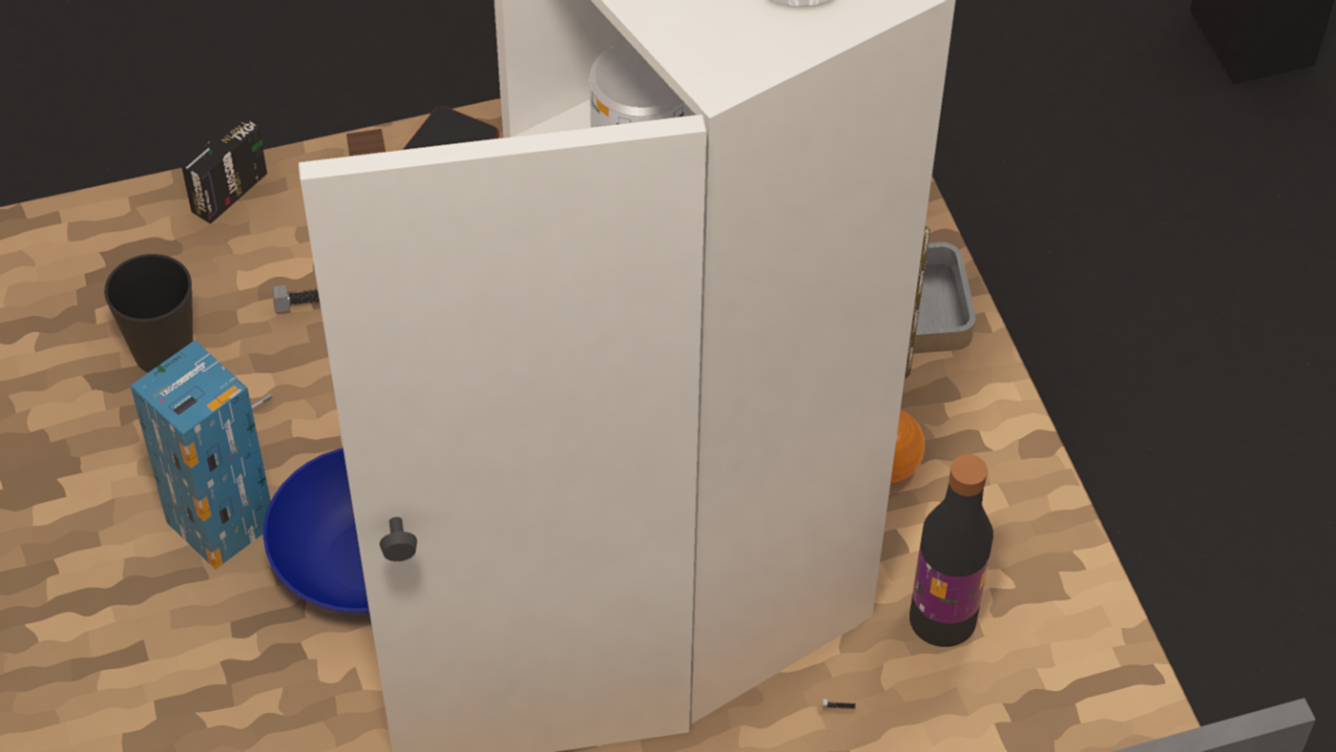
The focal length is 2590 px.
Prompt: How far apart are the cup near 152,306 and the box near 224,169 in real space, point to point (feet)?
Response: Roughly 0.5 feet

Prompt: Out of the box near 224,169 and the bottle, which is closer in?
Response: The bottle

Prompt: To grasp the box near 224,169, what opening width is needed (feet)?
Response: Roughly 0.3 feet

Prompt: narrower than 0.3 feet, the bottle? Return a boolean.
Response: True

